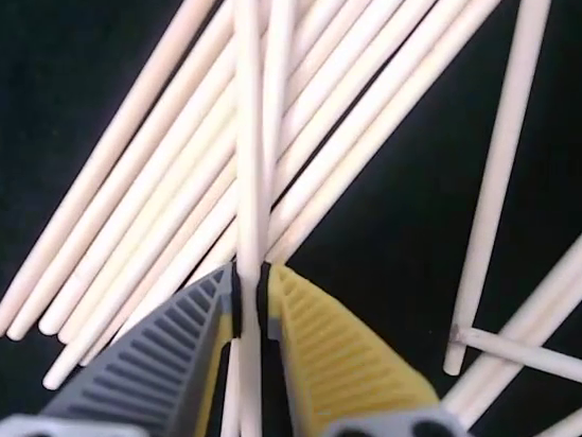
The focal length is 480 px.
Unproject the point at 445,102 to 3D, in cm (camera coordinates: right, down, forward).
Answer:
(3.8, -2.9, 12.1)

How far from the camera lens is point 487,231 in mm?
129

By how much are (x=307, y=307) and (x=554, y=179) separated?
0.239 ft

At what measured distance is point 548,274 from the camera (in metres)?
0.13

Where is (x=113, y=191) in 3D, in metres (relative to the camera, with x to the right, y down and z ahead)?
(-0.044, -0.007, 0.118)

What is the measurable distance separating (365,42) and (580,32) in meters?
0.05

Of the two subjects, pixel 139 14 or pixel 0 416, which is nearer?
pixel 139 14

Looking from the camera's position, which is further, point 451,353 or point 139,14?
point 451,353

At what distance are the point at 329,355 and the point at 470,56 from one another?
7.8 centimetres

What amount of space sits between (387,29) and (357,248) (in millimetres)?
55

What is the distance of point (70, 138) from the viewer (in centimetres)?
11.6

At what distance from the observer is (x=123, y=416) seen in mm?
79

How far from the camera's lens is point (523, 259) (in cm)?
13.3

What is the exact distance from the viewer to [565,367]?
133 mm

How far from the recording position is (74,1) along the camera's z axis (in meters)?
0.11

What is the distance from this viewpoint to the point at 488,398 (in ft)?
0.47

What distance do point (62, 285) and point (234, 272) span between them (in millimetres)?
46

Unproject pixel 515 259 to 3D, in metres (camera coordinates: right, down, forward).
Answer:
(0.060, 0.011, 0.133)

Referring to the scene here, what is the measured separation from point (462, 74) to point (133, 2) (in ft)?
0.26

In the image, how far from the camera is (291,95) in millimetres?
118
